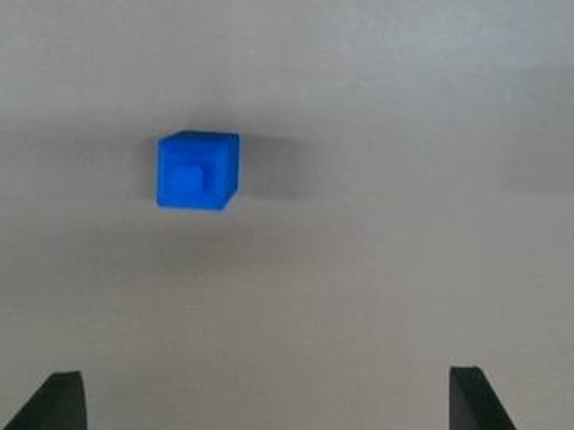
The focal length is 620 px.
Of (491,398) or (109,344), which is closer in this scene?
(491,398)

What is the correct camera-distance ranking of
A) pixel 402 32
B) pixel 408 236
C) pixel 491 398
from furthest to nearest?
pixel 408 236 > pixel 402 32 > pixel 491 398

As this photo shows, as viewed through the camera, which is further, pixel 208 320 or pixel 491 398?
pixel 208 320

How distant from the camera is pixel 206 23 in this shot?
0.454 meters

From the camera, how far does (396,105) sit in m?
0.460

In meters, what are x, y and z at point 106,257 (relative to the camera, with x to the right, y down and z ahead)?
(-0.143, 0.033, 0.500)

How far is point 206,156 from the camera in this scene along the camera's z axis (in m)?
0.402

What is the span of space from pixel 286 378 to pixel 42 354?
0.200m

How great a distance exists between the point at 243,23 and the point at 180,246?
18.1 centimetres

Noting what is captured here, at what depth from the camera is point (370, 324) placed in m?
0.499

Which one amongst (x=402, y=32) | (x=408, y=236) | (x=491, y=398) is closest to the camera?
(x=491, y=398)

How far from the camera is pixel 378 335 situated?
501mm

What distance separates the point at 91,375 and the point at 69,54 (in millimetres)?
259

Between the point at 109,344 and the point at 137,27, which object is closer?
the point at 137,27

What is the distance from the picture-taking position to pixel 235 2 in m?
0.450

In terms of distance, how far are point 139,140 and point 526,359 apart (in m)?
0.353

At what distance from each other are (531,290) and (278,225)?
20.7cm

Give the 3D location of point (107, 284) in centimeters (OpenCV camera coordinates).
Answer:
(-14.3, 5.4, 50.5)

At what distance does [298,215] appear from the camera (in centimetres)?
48.3

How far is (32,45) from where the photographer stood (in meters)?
0.466

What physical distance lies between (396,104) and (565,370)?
0.838ft

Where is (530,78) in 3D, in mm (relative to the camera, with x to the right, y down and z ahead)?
(184, -103, 450)

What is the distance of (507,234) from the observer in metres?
0.477
